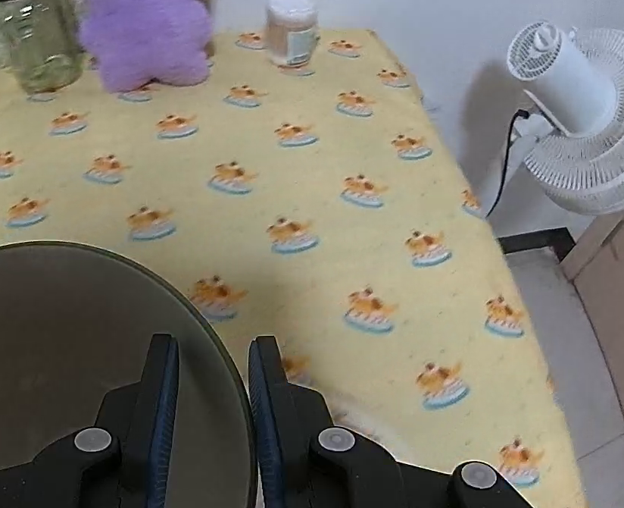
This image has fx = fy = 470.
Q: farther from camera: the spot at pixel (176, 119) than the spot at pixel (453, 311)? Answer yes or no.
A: Yes.
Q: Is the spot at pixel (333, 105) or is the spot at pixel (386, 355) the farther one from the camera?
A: spot at pixel (333, 105)
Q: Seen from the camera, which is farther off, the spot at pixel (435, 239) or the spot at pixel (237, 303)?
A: spot at pixel (435, 239)
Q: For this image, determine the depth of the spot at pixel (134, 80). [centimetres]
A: 44.5
